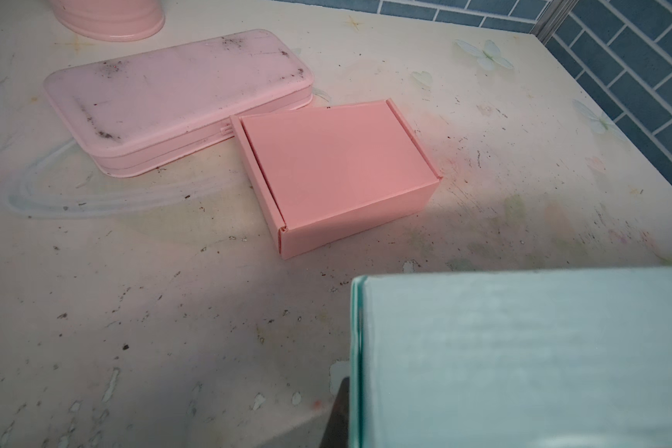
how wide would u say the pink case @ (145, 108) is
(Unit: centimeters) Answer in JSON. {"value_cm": 9.6}
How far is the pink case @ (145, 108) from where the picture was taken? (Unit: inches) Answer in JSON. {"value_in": 8.0}
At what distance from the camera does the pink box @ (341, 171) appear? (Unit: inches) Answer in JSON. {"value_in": 8.3}
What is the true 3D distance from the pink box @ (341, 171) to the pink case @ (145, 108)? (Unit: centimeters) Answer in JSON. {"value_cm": 15.8}
